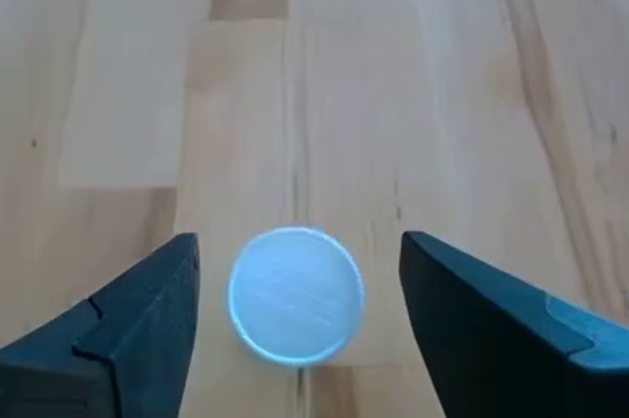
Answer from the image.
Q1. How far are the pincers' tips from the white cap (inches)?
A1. My estimate: 0.4in.

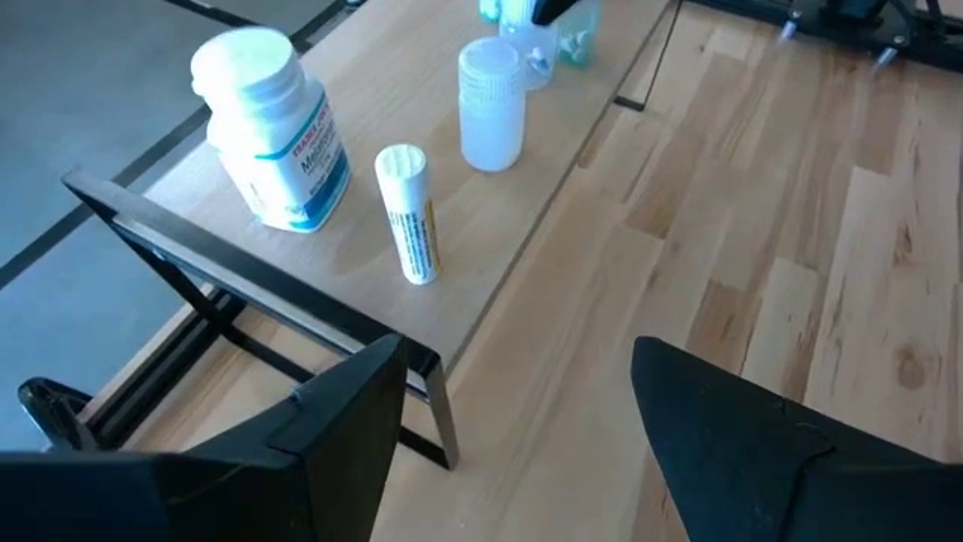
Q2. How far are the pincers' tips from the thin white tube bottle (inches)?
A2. My estimate: 3.6in.

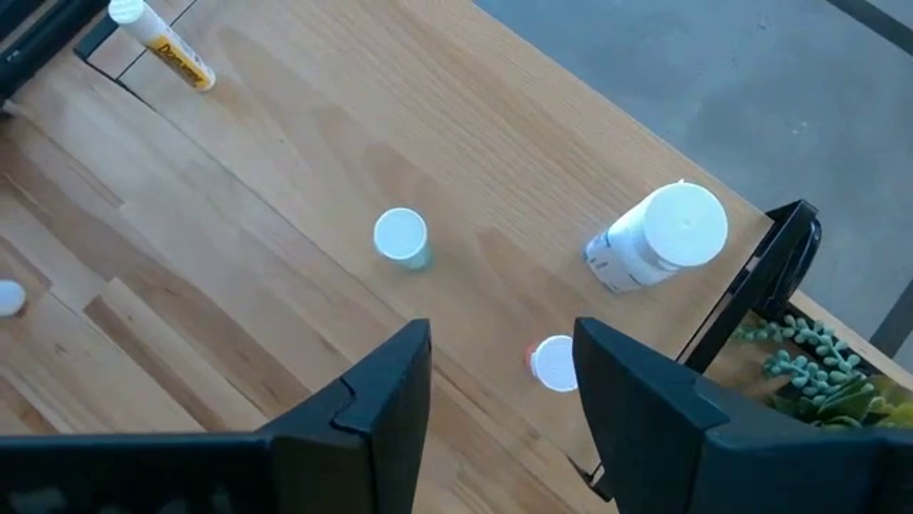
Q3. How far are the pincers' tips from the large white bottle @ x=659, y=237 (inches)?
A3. My estimate: 5.0in.

